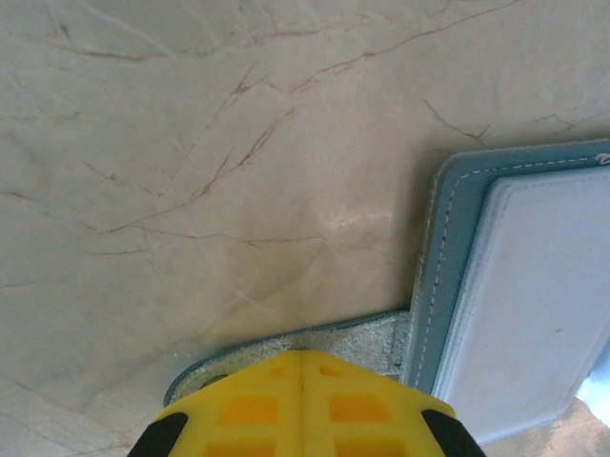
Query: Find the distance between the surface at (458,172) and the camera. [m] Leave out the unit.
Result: 0.07
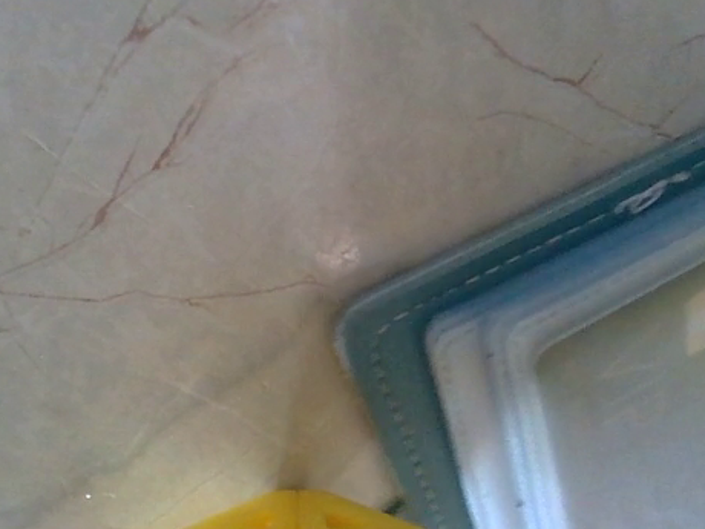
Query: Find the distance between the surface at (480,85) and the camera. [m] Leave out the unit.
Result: 0.07
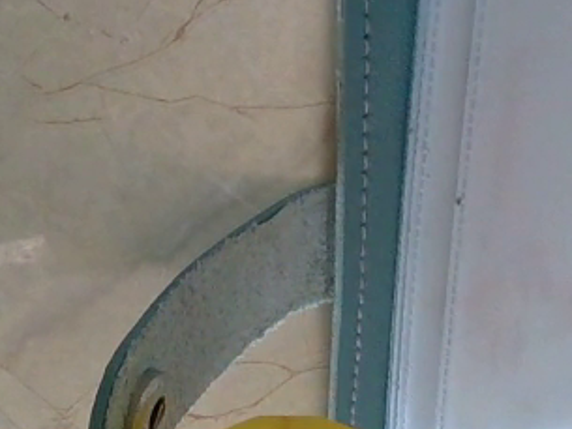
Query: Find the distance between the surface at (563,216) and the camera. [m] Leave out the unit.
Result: 0.12
